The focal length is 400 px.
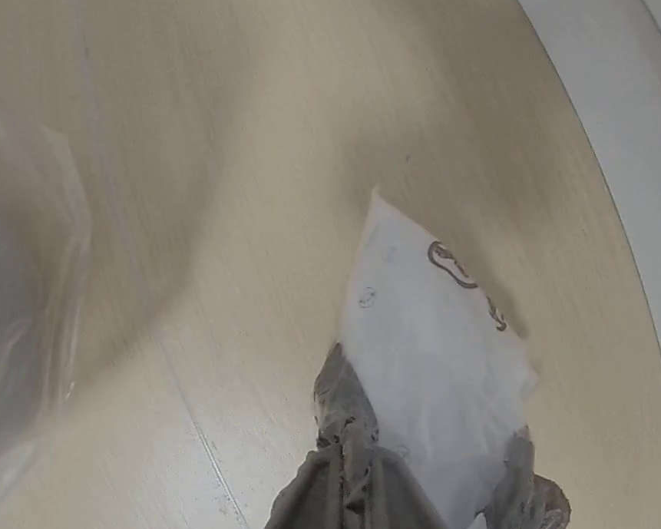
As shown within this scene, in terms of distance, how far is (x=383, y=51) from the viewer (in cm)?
20.4

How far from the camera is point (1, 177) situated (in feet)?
0.628

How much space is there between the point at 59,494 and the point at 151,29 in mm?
280

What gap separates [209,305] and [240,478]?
93mm

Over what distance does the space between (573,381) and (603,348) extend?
27 millimetres

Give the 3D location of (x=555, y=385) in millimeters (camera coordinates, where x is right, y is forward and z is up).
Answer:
(126, 200, -69)

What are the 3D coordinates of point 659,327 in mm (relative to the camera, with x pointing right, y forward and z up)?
(189, 185, -39)

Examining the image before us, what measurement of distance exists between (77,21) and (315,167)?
0.186 m

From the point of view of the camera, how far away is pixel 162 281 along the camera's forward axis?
0.653 ft

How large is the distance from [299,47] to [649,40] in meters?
0.175

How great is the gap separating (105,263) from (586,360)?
0.275m

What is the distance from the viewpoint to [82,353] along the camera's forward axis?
0.644 feet

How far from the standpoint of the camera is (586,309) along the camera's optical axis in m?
0.202

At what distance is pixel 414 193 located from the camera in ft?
0.665

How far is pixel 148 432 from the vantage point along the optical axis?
0.194 metres

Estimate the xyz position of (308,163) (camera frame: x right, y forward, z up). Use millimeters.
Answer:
(-12, 202, 52)

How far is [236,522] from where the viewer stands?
0.193 m

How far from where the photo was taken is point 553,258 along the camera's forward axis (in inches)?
7.97
